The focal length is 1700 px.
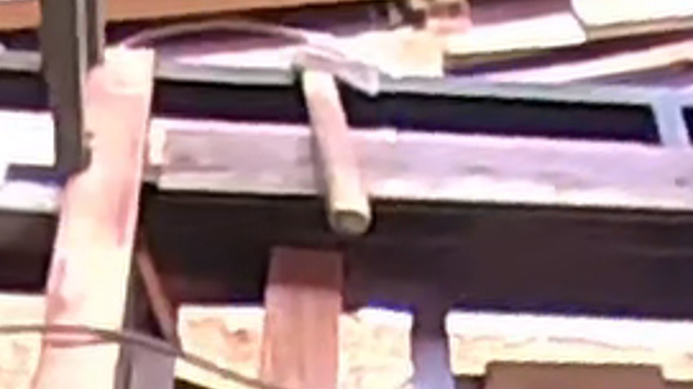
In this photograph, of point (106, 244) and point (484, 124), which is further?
point (484, 124)

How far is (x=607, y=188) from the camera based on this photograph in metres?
1.515

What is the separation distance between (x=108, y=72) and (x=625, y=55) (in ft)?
3.586

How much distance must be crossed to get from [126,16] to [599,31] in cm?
73.6

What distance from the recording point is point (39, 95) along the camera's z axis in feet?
5.554

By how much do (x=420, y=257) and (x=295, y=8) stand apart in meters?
1.226

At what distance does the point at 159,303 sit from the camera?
1461 millimetres

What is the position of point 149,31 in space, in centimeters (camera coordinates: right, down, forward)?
(-31.1, -25.6, 270.3)

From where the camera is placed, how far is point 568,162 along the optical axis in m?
1.562

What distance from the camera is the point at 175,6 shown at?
2667 mm

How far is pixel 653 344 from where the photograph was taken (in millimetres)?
2177

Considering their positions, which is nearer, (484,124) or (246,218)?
(246,218)

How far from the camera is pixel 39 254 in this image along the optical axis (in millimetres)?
1536

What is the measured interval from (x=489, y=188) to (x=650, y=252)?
155mm

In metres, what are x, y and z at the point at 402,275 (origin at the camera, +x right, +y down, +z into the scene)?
(0.051, 0.073, 1.528)

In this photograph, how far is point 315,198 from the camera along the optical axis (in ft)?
5.008

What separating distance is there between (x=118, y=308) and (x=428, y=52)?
126.6cm

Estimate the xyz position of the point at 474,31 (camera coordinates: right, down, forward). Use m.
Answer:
(0.199, -0.253, 2.647)

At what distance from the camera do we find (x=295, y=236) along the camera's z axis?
4.901ft

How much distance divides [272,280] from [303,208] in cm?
7.2
